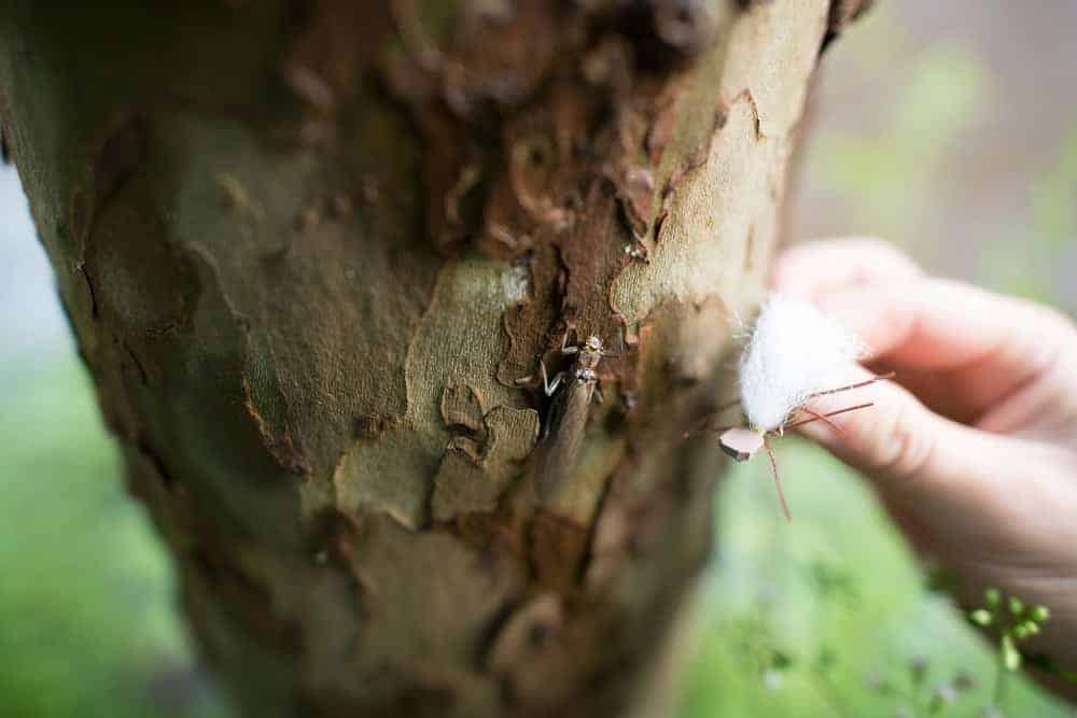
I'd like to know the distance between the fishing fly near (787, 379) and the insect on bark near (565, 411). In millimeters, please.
Approximately 58 mm

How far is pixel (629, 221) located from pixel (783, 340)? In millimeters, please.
Approximately 64 mm

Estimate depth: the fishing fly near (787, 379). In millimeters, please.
Approximately 225 mm

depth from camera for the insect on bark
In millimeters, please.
Approximately 207 mm

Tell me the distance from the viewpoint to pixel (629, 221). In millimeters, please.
Approximately 183 mm

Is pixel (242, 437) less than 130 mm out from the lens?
No

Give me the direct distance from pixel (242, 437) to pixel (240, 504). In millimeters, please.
Approximately 28 mm

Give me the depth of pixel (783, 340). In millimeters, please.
Approximately 226 mm

